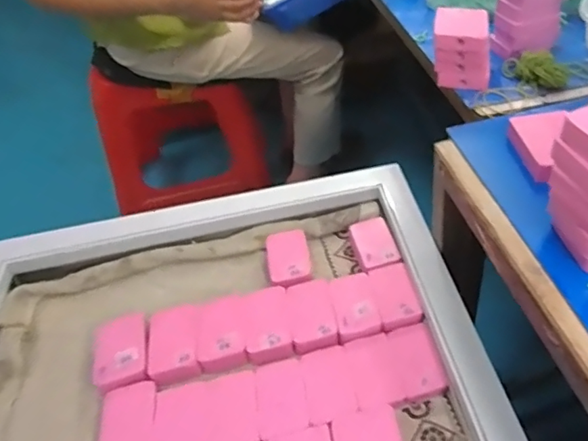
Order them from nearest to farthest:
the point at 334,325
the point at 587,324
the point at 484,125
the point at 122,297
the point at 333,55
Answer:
the point at 587,324 → the point at 484,125 → the point at 334,325 → the point at 122,297 → the point at 333,55

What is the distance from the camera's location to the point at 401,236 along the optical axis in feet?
2.095

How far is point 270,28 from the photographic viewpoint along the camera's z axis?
1.134 m

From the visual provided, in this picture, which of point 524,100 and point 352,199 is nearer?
point 524,100

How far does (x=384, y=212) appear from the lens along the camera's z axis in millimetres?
675

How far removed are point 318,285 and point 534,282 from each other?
28.3cm

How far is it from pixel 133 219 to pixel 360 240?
0.278 m

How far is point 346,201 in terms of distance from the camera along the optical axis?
27.25 inches

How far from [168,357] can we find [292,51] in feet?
2.542

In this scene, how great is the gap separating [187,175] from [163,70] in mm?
451

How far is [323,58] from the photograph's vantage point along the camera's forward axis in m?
1.168

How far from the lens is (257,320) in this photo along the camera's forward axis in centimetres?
59.4

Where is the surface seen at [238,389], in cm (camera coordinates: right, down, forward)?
(-4.5, 15.6, 55.6)

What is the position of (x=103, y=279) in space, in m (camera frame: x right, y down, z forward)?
(-0.212, 0.061, 0.689)

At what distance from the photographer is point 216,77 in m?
1.142

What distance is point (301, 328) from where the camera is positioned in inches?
22.59

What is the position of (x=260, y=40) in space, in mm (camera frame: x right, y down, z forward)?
(-71, -394, 1127)

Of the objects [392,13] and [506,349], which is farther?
[506,349]

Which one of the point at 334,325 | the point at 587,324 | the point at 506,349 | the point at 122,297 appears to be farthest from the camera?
the point at 506,349

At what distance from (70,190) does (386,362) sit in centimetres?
182.2

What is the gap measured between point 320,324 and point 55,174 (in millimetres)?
1803

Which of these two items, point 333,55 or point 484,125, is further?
point 333,55

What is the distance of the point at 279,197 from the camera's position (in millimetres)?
696
